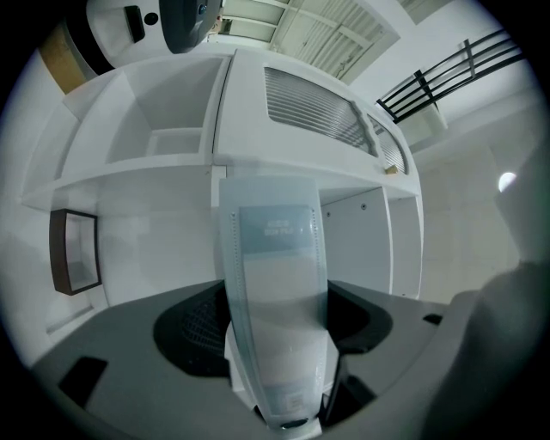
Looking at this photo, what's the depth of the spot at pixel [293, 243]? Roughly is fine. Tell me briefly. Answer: About 0.07 m from the camera.
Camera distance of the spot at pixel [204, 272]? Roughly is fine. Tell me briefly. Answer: Roughly 0.30 m.
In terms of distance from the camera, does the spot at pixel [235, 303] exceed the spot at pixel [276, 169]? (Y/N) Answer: N.
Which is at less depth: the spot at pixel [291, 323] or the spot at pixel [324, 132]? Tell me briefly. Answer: Should be the spot at pixel [291, 323].
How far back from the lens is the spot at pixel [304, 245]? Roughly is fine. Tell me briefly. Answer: Close to 0.07 m.
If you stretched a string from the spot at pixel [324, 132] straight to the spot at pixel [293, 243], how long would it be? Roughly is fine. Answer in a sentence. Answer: I'd say 0.20 m.
